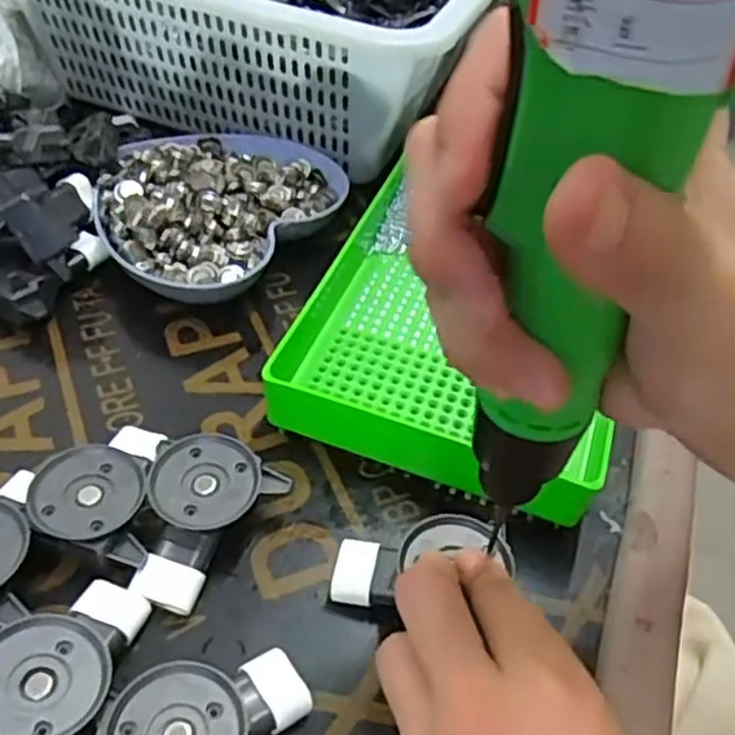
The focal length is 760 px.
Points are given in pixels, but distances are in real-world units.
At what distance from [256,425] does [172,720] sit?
141 mm

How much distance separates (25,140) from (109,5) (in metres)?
0.10

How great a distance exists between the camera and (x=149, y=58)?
0.46 metres

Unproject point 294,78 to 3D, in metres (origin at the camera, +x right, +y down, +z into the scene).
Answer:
(-0.041, -0.164, 0.431)

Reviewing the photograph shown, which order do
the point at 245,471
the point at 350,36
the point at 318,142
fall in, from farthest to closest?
the point at 318,142, the point at 350,36, the point at 245,471

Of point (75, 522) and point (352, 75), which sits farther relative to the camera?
point (352, 75)

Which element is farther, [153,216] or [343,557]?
[153,216]

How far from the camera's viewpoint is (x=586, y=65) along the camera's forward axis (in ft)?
0.43

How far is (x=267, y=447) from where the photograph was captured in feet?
1.15

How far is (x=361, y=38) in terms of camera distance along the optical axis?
1.248 feet

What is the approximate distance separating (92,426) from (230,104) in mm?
225

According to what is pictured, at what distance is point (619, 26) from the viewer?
0.12m

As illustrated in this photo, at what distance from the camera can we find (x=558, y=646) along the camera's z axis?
0.718 feet

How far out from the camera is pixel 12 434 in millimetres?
342

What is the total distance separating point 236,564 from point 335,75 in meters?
0.27

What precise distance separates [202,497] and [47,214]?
0.18 m

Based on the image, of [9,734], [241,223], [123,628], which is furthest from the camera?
[241,223]

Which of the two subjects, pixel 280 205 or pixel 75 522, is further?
pixel 280 205

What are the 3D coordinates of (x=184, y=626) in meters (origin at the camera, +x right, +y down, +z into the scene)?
(-0.069, 0.098, 0.289)

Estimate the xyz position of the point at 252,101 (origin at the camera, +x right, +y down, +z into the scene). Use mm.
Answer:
(-69, -160, 459)

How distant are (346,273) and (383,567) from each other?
17.4 cm

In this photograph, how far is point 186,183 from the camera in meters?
0.43

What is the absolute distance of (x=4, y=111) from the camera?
0.43 metres
